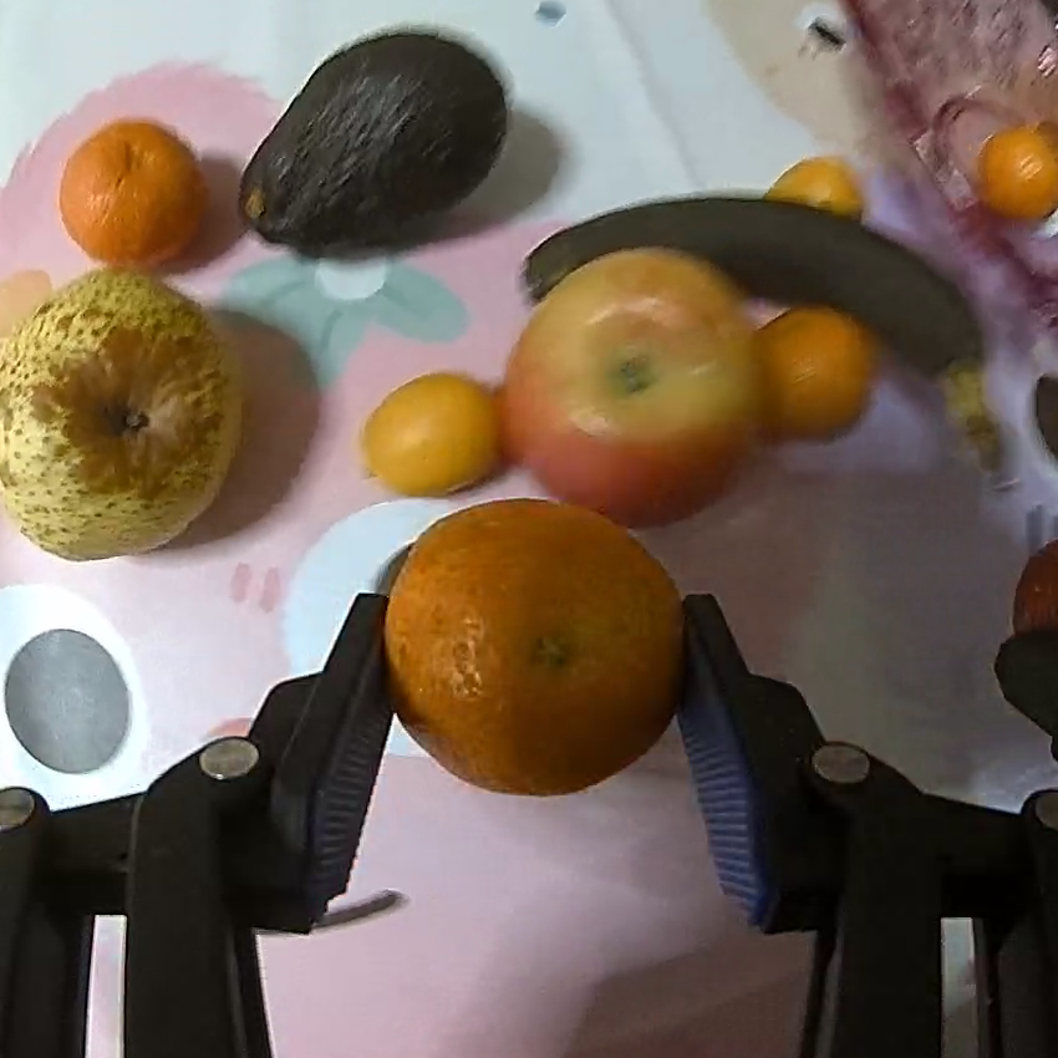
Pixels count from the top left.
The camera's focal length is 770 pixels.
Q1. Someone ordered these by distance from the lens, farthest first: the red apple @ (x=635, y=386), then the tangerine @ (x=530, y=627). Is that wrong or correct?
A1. correct

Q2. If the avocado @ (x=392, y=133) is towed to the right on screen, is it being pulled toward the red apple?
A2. yes

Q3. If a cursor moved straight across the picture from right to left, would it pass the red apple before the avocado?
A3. yes

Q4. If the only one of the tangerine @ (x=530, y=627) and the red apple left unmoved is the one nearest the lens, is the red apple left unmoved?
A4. no

